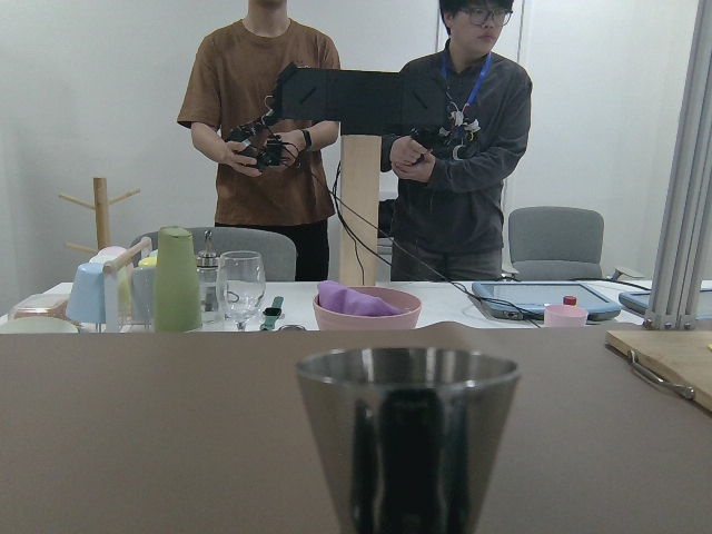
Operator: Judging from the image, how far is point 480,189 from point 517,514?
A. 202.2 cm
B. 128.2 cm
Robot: B. 128.2 cm
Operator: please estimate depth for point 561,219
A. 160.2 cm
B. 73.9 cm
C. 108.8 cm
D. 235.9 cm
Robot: D. 235.9 cm
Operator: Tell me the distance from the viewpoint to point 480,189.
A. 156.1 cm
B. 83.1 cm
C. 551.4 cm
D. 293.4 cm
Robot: A. 156.1 cm
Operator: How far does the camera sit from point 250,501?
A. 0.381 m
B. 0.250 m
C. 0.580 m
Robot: A. 0.381 m
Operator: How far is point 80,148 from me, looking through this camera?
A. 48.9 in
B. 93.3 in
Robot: B. 93.3 in
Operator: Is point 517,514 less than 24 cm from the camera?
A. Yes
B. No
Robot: B. No
